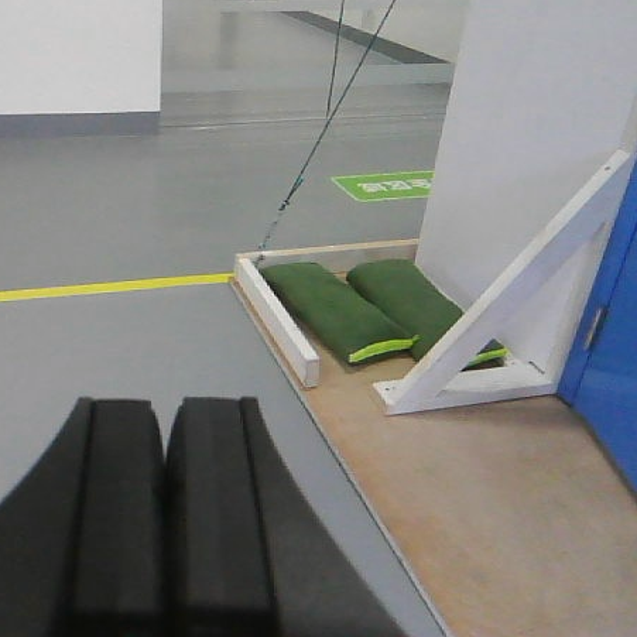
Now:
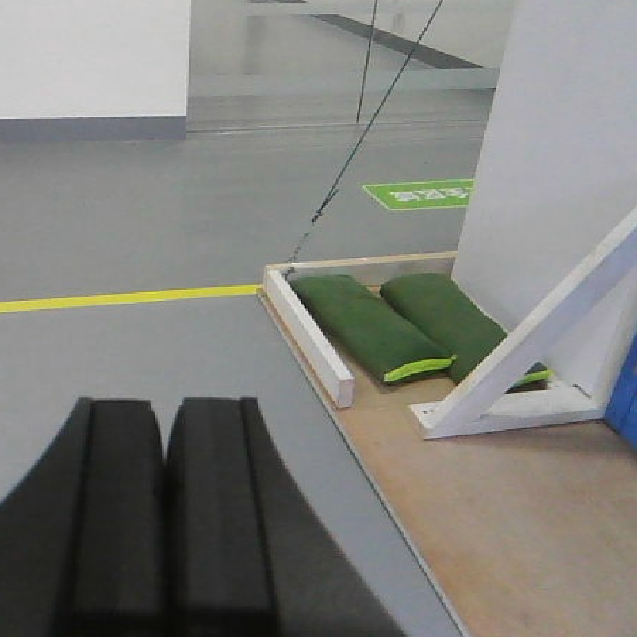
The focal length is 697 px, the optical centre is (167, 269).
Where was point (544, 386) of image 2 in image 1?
[501, 363]
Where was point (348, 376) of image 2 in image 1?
[314, 357]
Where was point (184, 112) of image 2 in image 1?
[157, 107]
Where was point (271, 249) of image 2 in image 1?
[241, 238]
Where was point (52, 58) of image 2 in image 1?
[26, 55]
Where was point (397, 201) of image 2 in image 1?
[365, 192]
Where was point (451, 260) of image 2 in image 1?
[414, 247]
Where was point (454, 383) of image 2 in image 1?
[415, 361]
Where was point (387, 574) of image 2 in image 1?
[350, 540]
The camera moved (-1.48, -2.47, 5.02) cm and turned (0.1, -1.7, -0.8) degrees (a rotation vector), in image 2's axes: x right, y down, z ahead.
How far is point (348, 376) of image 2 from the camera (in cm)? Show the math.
In image 1: (314, 357)
Lens distortion: small
Without the rotation = (314, 357) rotated by (-0.1, 1.7, 0.8) degrees = (335, 361)
Parallax in y = 361 − 376 = -15 px
Pixels from centre = 361 − 269 = 92 px
Depth = (focal length × move down − pixels from centre × move ahead) / parallax = (697 × (-2.47) − 92 × 5.02) / (-15) = (-1721.59 − 461.84) / (-15) = -2183.43 / (-15) = 145.6 cm
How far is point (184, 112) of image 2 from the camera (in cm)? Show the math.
In image 1: (157, 107)
Lens distortion: small
Without the rotation = (157, 107) rotated by (-0.1, 1.7, 0.8) degrees = (180, 108)
Parallax in x = 180 − 184 = -4 px, too small to triangulate
Depth ≈ 317.1 cm
